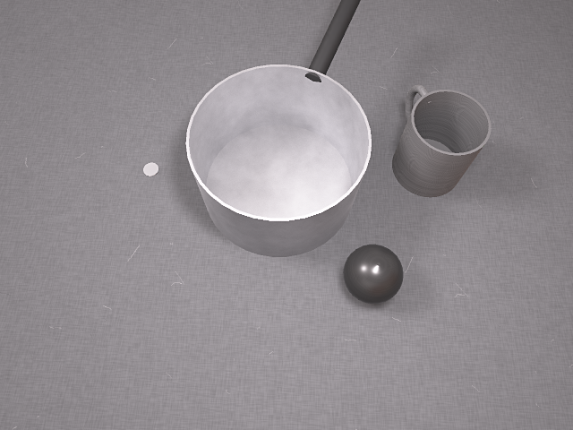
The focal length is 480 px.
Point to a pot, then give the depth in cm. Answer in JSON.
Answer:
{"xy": [281, 151], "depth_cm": 63.8}

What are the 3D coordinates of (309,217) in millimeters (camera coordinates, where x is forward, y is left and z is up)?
(478, -23, -2)

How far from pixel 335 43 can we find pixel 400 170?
0.175 metres

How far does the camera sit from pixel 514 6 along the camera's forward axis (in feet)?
2.495

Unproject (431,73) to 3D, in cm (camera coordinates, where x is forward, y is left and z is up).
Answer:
(70.1, -21.2, 20.7)

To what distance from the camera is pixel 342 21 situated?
0.570 meters

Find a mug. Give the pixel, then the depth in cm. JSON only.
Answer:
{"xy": [443, 131], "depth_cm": 62.5}

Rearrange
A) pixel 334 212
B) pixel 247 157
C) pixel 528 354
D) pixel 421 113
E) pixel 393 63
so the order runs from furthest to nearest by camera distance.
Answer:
pixel 393 63 > pixel 247 157 > pixel 421 113 > pixel 528 354 > pixel 334 212

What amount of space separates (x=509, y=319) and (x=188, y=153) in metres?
0.409

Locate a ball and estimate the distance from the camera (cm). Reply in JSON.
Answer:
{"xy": [372, 274], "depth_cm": 50.5}

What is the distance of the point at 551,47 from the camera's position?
72.6 cm

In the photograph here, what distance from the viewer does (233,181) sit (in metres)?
0.618

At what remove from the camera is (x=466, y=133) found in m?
0.595

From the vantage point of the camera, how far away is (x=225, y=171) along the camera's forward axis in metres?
0.624

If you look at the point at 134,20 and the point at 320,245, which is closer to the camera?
the point at 320,245

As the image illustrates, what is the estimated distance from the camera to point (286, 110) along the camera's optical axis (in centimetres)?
62.8

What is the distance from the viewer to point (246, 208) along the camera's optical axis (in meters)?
0.602

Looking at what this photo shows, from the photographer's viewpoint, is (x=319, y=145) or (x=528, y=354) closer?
(x=528, y=354)

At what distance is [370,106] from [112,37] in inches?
15.81

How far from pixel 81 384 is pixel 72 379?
0.012m
